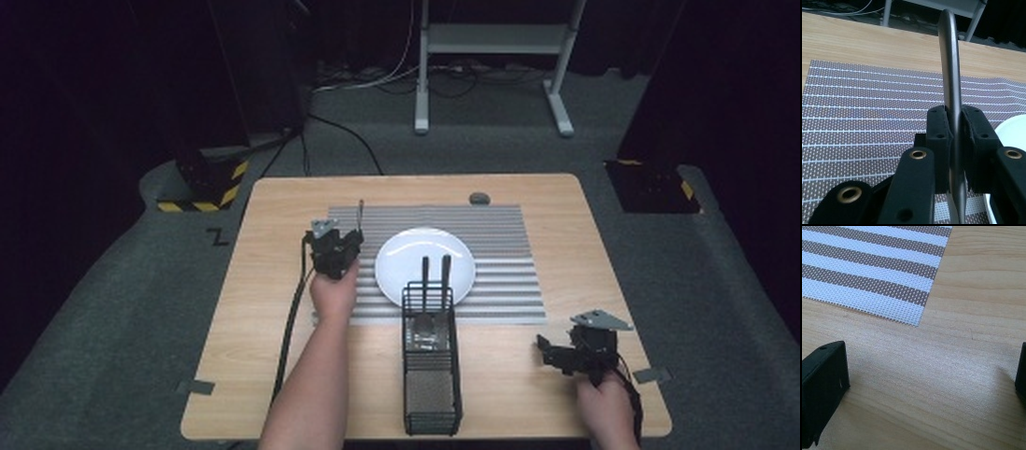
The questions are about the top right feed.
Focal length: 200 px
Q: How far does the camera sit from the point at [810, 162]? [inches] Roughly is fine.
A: 5
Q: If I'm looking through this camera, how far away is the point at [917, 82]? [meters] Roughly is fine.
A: 0.23
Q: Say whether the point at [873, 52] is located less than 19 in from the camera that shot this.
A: yes
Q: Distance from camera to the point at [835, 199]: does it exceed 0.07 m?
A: no
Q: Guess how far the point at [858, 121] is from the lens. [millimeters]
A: 170
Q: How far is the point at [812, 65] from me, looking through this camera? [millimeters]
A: 204
